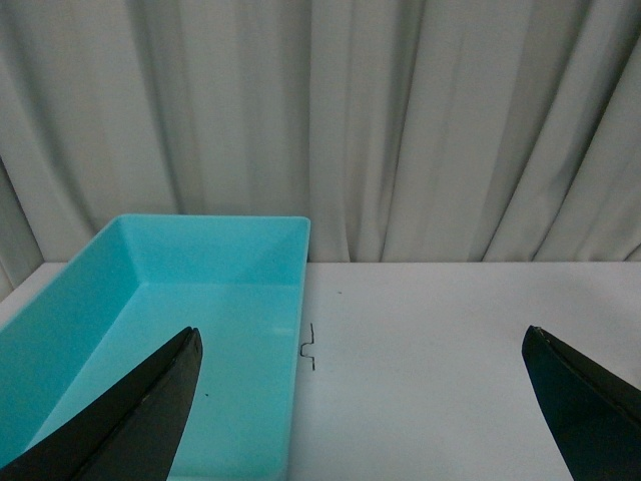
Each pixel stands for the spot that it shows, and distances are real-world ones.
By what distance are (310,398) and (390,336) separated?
0.419 ft

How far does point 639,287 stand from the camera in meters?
0.556

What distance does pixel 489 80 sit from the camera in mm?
436

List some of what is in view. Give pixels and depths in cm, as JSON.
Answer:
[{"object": "teal bin", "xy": [119, 291], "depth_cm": 49.3}]

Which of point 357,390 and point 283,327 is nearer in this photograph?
point 357,390

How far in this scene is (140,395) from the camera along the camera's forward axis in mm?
73

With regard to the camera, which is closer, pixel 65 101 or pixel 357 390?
pixel 357 390

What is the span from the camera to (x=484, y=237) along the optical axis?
58.6 cm

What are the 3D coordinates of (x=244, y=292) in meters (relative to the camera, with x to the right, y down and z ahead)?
(-0.100, 0.061, 0.530)

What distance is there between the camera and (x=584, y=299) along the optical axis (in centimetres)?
53.2

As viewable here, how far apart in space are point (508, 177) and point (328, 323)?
30.5 cm

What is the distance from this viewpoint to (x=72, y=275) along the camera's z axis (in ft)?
1.341

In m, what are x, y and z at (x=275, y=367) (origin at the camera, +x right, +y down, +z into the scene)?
(-0.046, 0.127, 0.419)

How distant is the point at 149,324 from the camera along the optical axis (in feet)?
1.564

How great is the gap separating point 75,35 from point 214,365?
37.6 cm

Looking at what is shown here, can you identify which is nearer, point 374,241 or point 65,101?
point 65,101

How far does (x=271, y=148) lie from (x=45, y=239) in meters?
0.361

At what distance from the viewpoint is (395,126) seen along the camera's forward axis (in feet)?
1.599
